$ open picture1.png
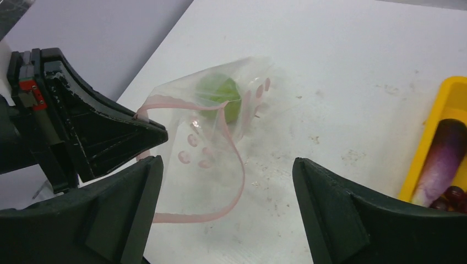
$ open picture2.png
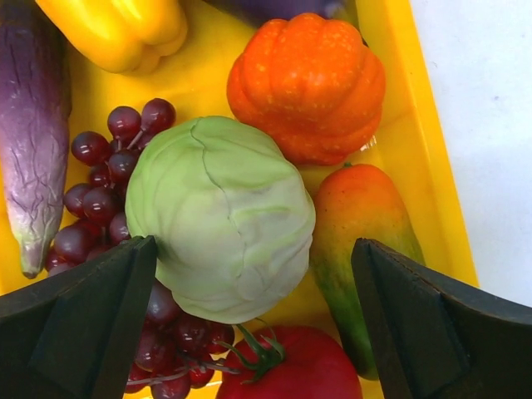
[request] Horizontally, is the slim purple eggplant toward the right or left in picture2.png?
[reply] Left.
